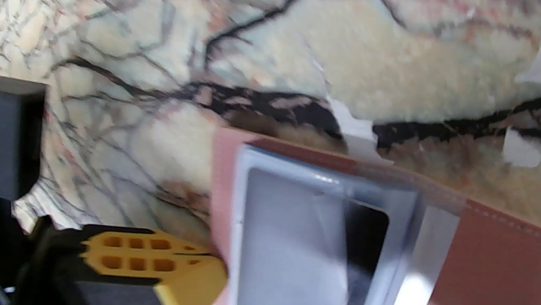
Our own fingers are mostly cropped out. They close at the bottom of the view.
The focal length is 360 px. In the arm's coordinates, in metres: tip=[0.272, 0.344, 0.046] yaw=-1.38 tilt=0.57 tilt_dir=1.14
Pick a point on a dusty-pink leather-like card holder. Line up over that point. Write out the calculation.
Dusty-pink leather-like card holder: at (521, 292)
Spot straight below the gripper: (340, 257)
Offset right in the image ≈ 0.066 m
Offset up in the image ≈ -0.007 m
Image right, in the arm's axes = (cos(yaw), sin(yaw)) = (cos(-1.38), sin(-1.38)) = (0.190, -0.982)
Image up, in the arm's axes = (-sin(yaw), cos(yaw)) = (0.982, 0.190)
Move = offset right * image right + offset up * image up = 0.066 * (0.190, -0.982) + (-0.007) * (0.982, 0.190) = (0.006, -0.066) m
New position = tip + move = (0.272, 0.344) + (0.006, -0.066) = (0.278, 0.278) m
Length of the move = sqrt(0.006^2 + (-0.066)^2) = 0.066 m
Lined up before moving (within 0.02 m)? 0.066 >= 0.02, so no
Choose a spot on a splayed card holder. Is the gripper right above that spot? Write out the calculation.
Splayed card holder: at (316, 234)
Spot straight below the gripper: (340, 257)
Offset right in the image ≈ -0.010 m
Offset up in the image ≈ 0.008 m
Image right, in the arm's axes = (cos(yaw), sin(yaw)) = (cos(-1.38), sin(-1.38)) = (0.190, -0.982)
Image up, in the arm's axes = (-sin(yaw), cos(yaw)) = (0.982, 0.190)
Move = offset right * image right + offset up * image up = -0.010 * (0.190, -0.982) + 0.008 * (0.982, 0.190) = (0.006, 0.011) m
New position = tip + move = (0.272, 0.344) + (0.006, 0.011) = (0.278, 0.355) m
Length of the move = sqrt(0.006^2 + 0.011^2) = 0.013 m
Lined up (within 0.02 m)? 0.013 < 0.02, so yes
